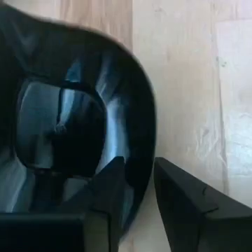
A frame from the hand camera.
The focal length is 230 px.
Distance between end-effector fingertips and the rounded black plate @ (48,133)?
About 50 mm.
